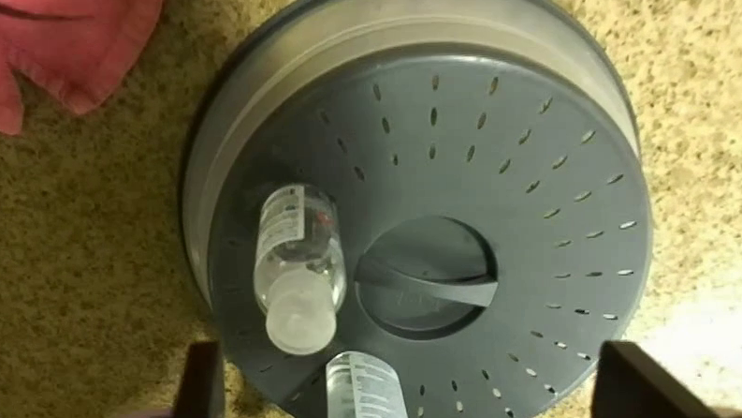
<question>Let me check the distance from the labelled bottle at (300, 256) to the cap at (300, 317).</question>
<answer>The distance is about 2.5 cm.</answer>
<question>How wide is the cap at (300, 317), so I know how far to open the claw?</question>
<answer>It's about 2.3 cm across.</answer>
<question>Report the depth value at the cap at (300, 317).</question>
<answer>Depth: 23.0 cm.</answer>
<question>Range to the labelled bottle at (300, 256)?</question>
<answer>That's 24.3 cm.</answer>
